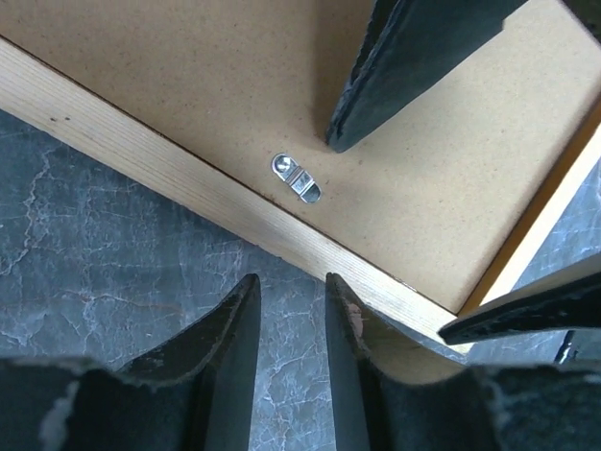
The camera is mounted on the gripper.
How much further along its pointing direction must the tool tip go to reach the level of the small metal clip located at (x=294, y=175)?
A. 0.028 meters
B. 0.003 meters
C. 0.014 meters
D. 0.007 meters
A
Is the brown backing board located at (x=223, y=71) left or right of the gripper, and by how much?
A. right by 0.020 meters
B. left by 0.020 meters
B
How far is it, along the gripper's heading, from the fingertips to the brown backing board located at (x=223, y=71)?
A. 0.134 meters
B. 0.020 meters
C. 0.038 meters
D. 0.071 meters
C
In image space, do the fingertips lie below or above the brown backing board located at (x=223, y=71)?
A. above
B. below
B
